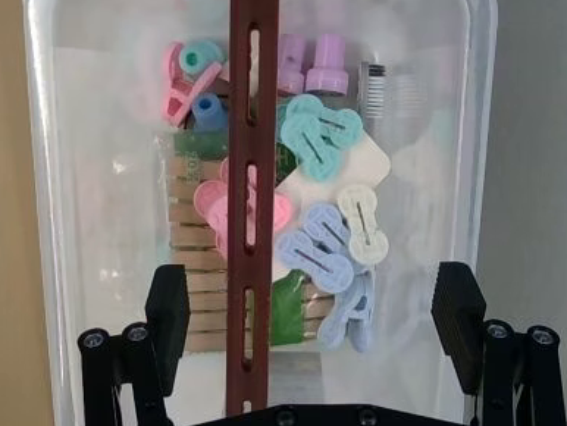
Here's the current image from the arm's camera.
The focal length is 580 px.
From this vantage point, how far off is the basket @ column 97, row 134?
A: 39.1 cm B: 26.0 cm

A

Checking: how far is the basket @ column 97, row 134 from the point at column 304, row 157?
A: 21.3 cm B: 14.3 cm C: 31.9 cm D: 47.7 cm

B

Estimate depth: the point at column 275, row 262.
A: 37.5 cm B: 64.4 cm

A

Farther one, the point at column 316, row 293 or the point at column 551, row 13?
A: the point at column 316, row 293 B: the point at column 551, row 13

B

